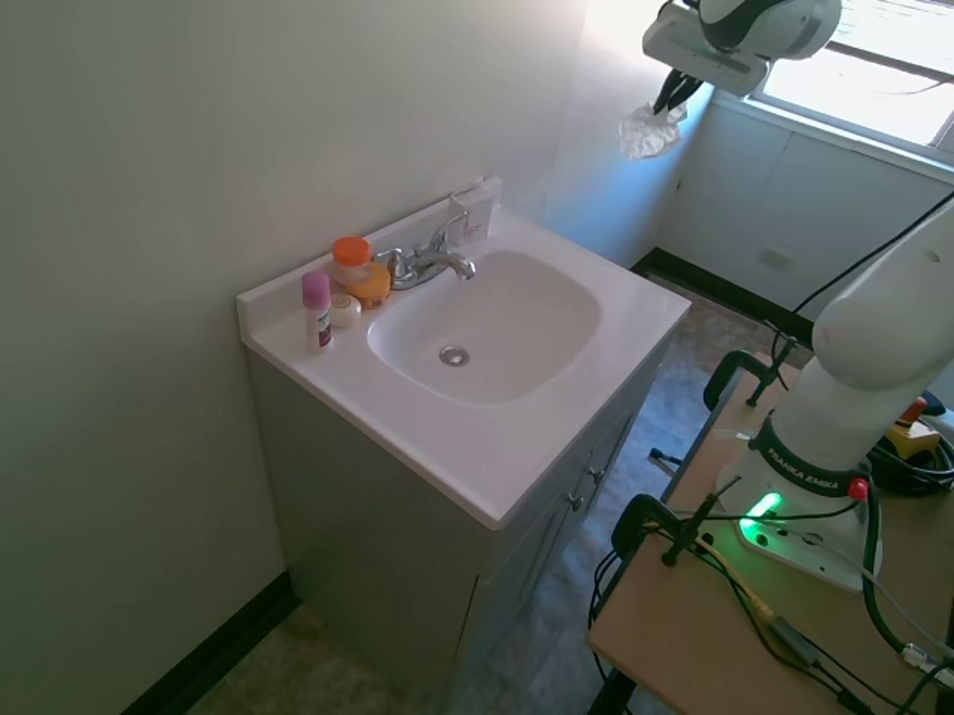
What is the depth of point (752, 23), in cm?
69.8
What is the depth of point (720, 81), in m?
0.928
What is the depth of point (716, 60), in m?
0.898
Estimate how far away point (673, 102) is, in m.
0.986
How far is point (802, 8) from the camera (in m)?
0.704
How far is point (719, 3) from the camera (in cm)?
70.0
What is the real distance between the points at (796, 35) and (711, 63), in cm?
19.0
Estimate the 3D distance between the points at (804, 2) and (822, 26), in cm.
4.2
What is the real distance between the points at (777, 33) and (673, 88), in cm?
25.2
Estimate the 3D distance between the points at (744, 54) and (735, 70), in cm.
3.9
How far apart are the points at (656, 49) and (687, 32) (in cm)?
5.0
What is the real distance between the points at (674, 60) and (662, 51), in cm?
2.6
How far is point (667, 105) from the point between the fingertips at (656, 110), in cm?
2.9
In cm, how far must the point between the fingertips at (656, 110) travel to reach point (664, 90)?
4.5
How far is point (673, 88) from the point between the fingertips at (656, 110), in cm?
6.0
